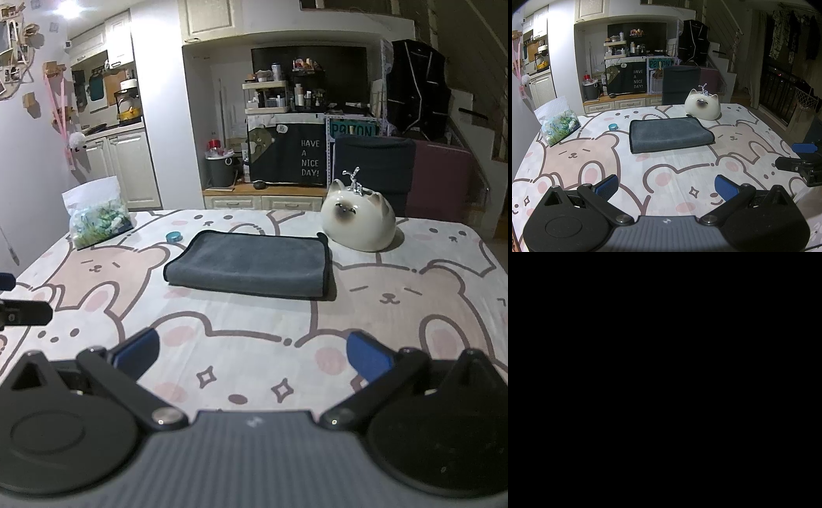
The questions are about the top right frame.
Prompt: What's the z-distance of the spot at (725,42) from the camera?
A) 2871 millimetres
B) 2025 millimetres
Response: B)

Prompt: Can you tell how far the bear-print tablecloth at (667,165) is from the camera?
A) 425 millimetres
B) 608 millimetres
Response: A)

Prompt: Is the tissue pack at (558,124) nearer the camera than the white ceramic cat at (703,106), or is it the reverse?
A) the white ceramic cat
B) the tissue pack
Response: B)

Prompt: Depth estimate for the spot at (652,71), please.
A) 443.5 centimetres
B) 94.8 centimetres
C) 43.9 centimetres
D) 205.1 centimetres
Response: D)

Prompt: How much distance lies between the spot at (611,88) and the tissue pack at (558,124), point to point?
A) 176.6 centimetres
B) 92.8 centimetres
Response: A)

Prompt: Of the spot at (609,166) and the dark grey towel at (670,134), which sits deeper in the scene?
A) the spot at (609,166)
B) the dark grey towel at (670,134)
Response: B)

